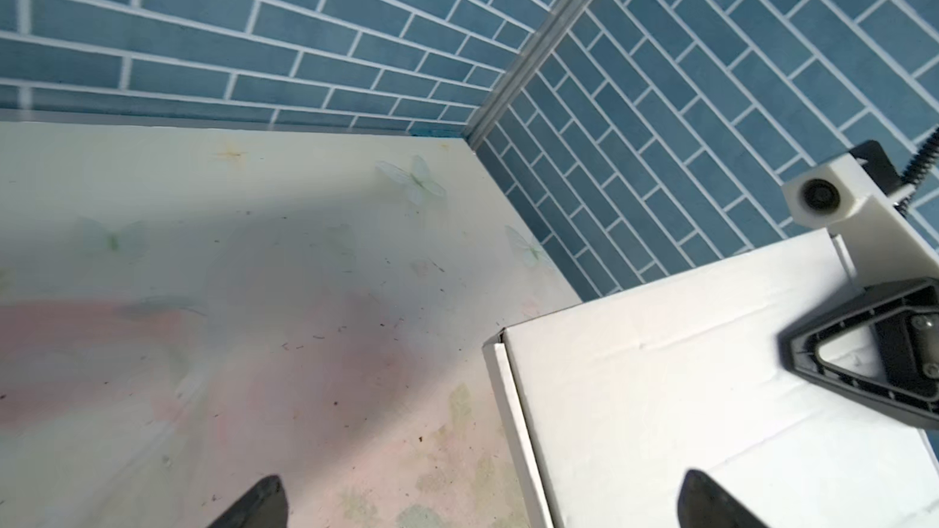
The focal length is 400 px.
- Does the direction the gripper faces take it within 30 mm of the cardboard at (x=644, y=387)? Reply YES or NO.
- NO.
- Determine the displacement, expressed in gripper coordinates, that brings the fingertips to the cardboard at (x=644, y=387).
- Right: 71 mm / down: 34 mm / forward: 67 mm.
